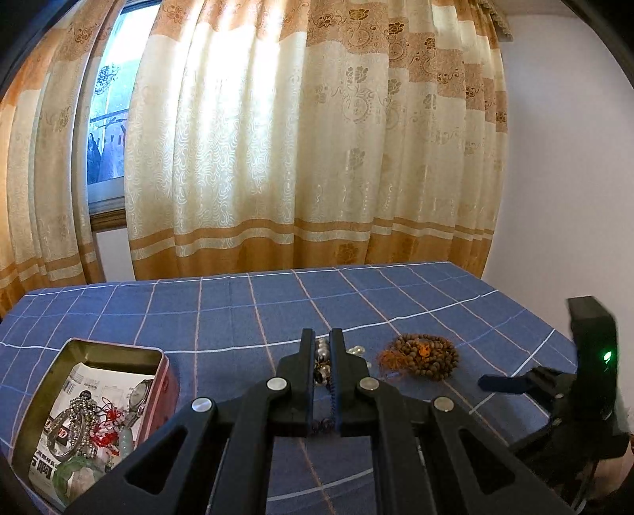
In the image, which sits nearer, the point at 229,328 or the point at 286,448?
the point at 286,448

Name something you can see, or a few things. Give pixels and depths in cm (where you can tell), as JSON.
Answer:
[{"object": "blue checked tablecloth", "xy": [237, 312], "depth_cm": 33.9}, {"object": "open tin box", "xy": [85, 403]}, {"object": "pearl necklace", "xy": [322, 363]}]

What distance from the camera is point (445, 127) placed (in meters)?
0.890

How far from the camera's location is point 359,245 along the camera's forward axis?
869 mm

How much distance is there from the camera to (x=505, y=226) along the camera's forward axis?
123.9 centimetres

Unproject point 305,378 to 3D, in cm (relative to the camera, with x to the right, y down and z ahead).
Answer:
(-0.5, 3.9, 8.3)

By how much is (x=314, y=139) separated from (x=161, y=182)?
0.504 metres

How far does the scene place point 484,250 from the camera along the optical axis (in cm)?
132.4

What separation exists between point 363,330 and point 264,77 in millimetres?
756

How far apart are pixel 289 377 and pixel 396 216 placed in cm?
104.6

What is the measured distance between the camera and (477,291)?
46.6 centimetres

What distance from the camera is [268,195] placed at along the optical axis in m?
0.762

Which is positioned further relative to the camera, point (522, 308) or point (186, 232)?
point (186, 232)

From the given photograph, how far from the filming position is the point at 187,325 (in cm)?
29.5

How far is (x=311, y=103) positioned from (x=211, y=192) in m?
0.424

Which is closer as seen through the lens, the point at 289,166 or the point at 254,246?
the point at 289,166

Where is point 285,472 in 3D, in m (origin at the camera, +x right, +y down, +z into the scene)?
(-0.027, 0.157, 0.143)

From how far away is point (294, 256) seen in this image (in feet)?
2.785
